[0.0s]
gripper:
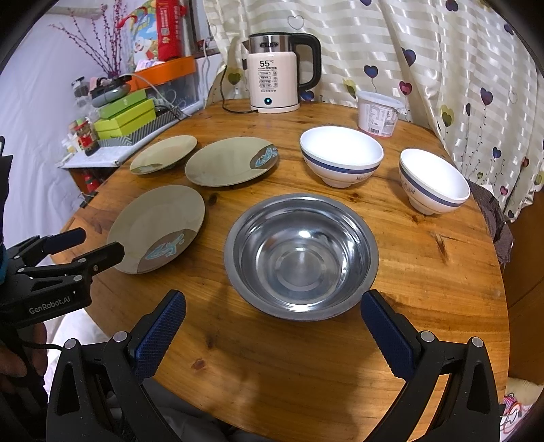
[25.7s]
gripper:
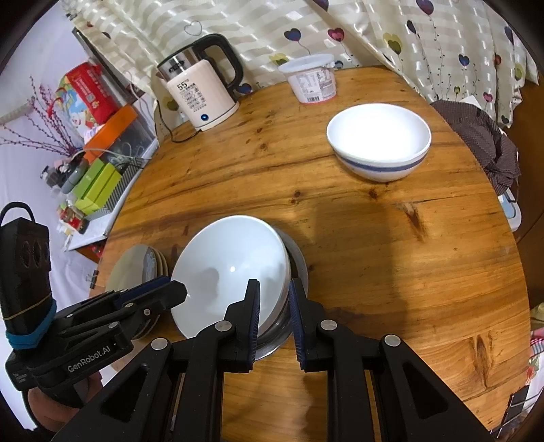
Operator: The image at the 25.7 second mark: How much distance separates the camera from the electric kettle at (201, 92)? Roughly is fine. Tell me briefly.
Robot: Its depth is about 16 inches.
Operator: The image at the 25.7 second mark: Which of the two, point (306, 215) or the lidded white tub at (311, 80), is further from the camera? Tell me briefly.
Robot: The lidded white tub at (311, 80) lies farther out.
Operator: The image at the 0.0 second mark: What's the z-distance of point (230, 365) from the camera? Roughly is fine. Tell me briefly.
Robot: I'd estimate 6 inches.
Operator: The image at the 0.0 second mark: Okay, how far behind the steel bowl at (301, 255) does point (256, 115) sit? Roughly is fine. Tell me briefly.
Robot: It's 12 inches deeper.
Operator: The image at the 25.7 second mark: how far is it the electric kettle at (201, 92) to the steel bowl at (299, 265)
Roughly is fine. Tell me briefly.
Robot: roughly 19 inches
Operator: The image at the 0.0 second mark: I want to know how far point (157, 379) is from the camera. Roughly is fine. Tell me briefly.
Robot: Roughly 5 inches from the viewpoint.
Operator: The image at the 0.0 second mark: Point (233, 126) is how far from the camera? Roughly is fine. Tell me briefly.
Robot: I'd say 18 inches.
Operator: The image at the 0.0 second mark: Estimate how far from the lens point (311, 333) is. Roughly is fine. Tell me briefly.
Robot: I'd estimate 6 inches.
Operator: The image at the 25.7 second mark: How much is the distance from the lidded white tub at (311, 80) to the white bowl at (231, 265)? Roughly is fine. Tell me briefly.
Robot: They're about 14 inches apart.
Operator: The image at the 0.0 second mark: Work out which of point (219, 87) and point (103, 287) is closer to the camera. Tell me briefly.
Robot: Should be point (103, 287).
